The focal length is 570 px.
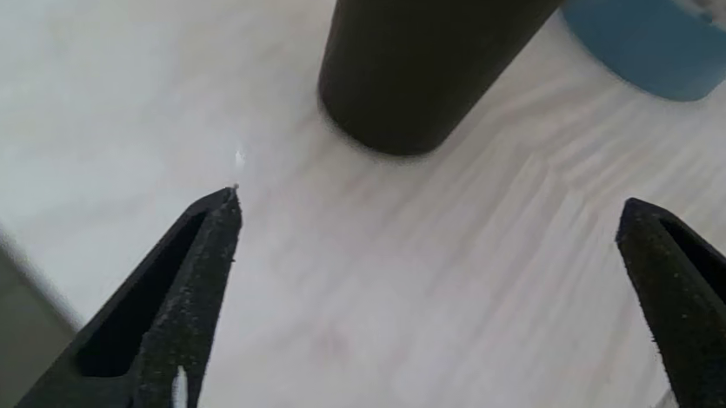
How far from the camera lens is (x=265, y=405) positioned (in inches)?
6.83

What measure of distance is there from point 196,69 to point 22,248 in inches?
3.94

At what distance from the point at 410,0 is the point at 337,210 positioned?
3.24 inches

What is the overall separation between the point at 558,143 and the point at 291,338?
0.17 meters

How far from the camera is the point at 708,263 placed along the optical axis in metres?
0.11

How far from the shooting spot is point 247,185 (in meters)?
0.22

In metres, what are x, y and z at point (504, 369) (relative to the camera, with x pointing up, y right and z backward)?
(-0.062, 0.053, -0.206)

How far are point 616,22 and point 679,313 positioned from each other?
254mm

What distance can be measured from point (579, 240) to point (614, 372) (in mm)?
61

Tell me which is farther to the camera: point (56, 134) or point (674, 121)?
point (674, 121)

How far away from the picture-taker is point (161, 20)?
249 millimetres

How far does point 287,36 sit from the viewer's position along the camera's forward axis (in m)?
0.27

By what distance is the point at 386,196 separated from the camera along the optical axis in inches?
9.17

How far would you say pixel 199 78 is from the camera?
0.778 ft

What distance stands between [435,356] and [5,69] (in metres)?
0.19

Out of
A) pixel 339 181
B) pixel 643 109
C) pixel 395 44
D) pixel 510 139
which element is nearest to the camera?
pixel 395 44

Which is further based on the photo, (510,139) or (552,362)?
(510,139)

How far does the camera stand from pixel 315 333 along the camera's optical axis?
7.54 inches

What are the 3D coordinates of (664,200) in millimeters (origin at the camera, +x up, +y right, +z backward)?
(2, 155, -285)

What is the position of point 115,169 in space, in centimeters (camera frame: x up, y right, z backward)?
(1.2, -8.7, -20.3)

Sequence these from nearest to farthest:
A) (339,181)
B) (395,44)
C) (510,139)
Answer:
(395,44)
(339,181)
(510,139)

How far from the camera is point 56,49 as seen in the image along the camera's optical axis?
224 mm

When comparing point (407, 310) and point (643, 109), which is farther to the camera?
point (643, 109)
